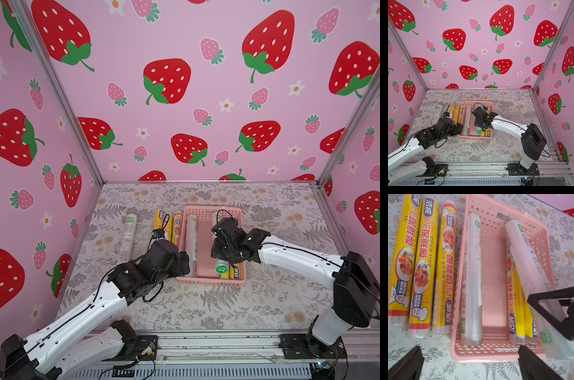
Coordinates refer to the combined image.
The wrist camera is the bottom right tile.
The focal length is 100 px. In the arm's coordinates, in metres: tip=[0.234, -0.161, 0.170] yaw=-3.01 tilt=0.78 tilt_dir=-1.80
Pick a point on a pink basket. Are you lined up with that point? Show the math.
Pink basket: pixel (487, 356)
Spot straight below the gripper: (455, 336)
Error right in the picture ≈ 0.056 m
Error up in the picture ≈ -0.033 m
Picture right, in the arm's axes = (cos(yaw), sin(yaw)) = (cos(-3.01), sin(-3.01)) = (-0.991, -0.131)
Picture up, in the arm's axes = (-sin(yaw), cos(yaw)) = (0.131, -0.991)
Move = error right · picture right + error up · picture up = 0.056 · (-0.991, -0.131) + (-0.033) · (0.131, -0.991) = (-0.060, 0.025) m
Goal = tip + move = (0.234, -0.161) + (-0.060, 0.025) = (0.174, -0.136) m
Length of the move = √((-0.060)² + 0.025²) = 0.065 m
Lined up (within 0.02 m)? 0.065 ≥ 0.02, so no
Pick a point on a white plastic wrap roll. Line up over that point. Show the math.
White plastic wrap roll: pixel (528, 261)
Spot straight below the gripper: (455, 336)
Error right in the picture ≈ 0.141 m
Error up in the picture ≈ 0.134 m
Picture right, in the arm's axes = (cos(yaw), sin(yaw)) = (cos(-3.01), sin(-3.01)) = (-0.991, -0.131)
Picture up, in the arm's axes = (-sin(yaw), cos(yaw)) = (0.131, -0.991)
Move = error right · picture right + error up · picture up = 0.141 · (-0.991, -0.131) + 0.134 · (0.131, -0.991) = (-0.122, -0.151) m
Goal = tip + move = (0.234, -0.161) + (-0.122, -0.151) = (0.112, -0.312) m
Length of the move = √((-0.122)² + (-0.151)²) = 0.194 m
Already lined up (within 0.02 m)? 0.194 ≥ 0.02, so no
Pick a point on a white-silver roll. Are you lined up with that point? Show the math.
White-silver roll: pixel (472, 282)
Spot straight below the gripper: (455, 336)
Error right in the picture ≈ 0.038 m
Error up in the picture ≈ 0.099 m
Picture right, in the arm's axes = (cos(yaw), sin(yaw)) = (cos(-3.01), sin(-3.01)) = (-0.991, -0.131)
Picture up, in the arm's axes = (-sin(yaw), cos(yaw)) = (0.131, -0.991)
Move = error right · picture right + error up · picture up = 0.038 · (-0.991, -0.131) + 0.099 · (0.131, -0.991) = (-0.025, -0.103) m
Goal = tip + move = (0.234, -0.161) + (-0.025, -0.103) = (0.209, -0.264) m
Length of the move = √((-0.025)² + (-0.103)²) = 0.106 m
Lined up (within 0.02 m)? 0.106 ≥ 0.02, so no
